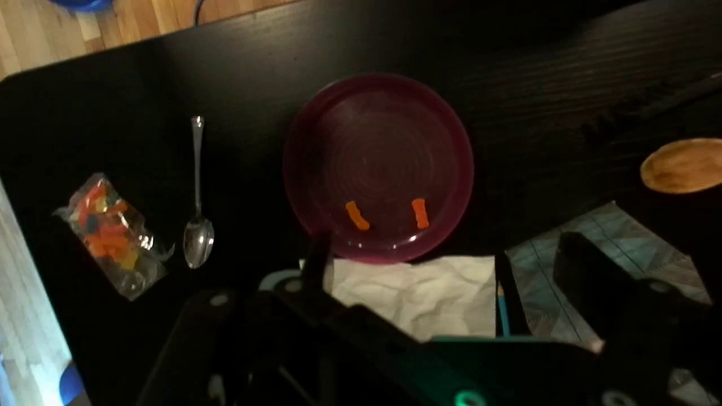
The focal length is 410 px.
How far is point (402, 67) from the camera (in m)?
0.389
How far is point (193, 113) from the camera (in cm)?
44.2
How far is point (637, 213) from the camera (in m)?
0.382
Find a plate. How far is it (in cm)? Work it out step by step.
Pixel: (378, 146)
Endpoints: (282, 168), (474, 168)
Size in the image = 474 - 282 = 192 px
Actual size ≈ 18.9 cm
Depth = focal length · actual size / size in the image = 410 · 18.9 / 192 = 40.4 cm
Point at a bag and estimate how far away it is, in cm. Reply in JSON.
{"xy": [113, 230], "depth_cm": 48.3}
